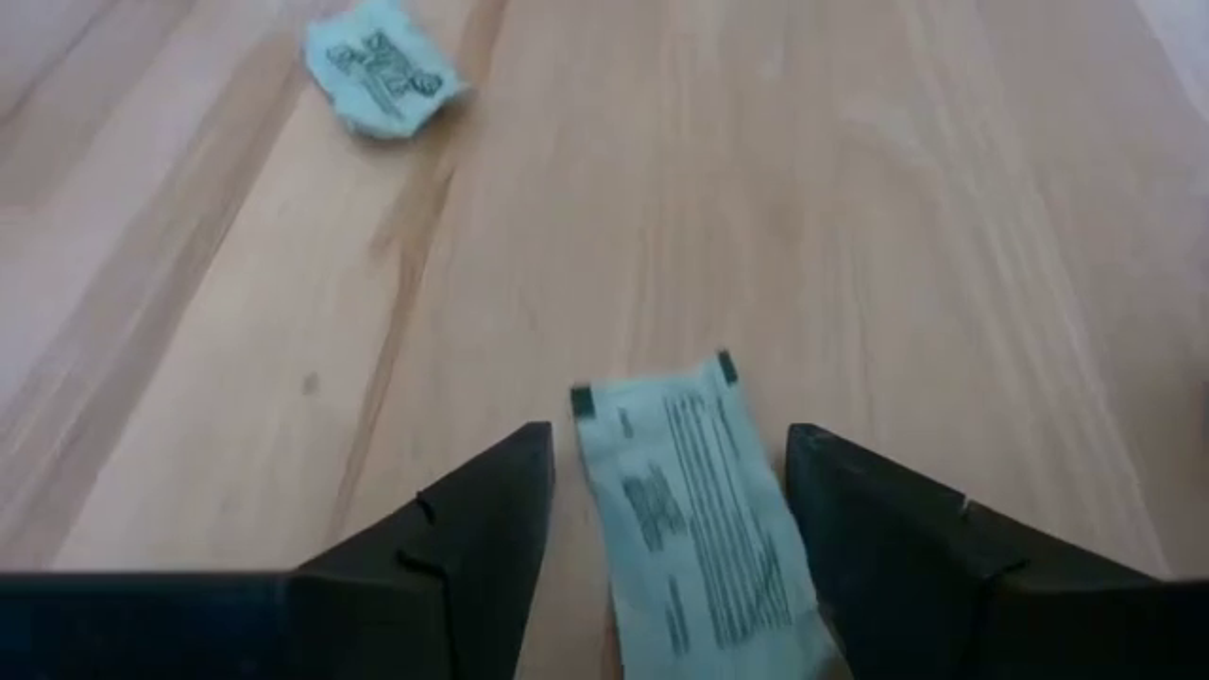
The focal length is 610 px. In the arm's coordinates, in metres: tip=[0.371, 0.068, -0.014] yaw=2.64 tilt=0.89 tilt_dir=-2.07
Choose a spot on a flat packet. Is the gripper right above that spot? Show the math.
Flat packet: pixel (698, 510)
Going straight down, the gripper lands at: (666, 448)
Error right in the image ≈ 0.004 m
Error up in the image ≈ -0.012 m
Image right, in the arm's axes = (cos(yaw), sin(yaw)) = (cos(2.64), sin(2.64)) = (-0.877, 0.481)
Image up, in the arm's axes = (-sin(yaw), cos(yaw)) = (-0.481, -0.877)
Move = error right × image right + error up × image up = 0.004 × (-0.877, 0.481) + (-0.012) × (-0.481, -0.877) = (0.002, 0.012) m
New position = tip + move = (0.371, 0.068) + (0.002, 0.012) = (0.373, 0.080) m
Distance to move = √(0.002² + 0.012²) = 0.012 m
Lined up (within 0.02 m)? 0.012 < 0.02, so yes
